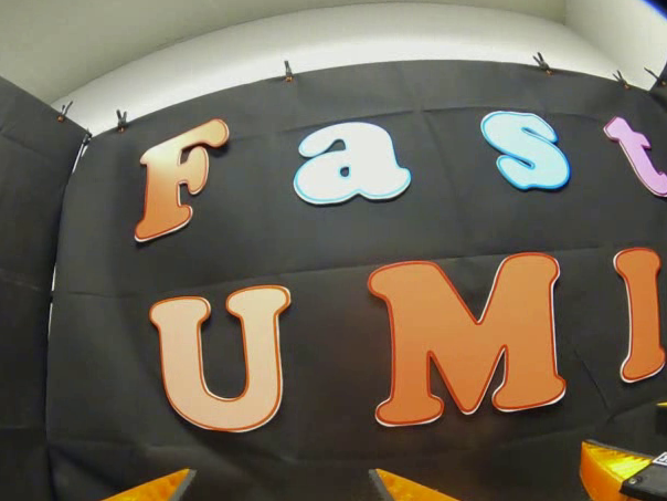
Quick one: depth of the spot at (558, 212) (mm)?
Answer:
602 mm
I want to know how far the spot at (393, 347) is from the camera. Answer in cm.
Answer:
58.7 cm
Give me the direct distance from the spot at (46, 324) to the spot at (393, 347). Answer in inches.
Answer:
33.8 in
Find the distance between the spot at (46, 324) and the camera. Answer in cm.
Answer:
68.2 cm
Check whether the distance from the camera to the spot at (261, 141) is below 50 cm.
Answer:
no
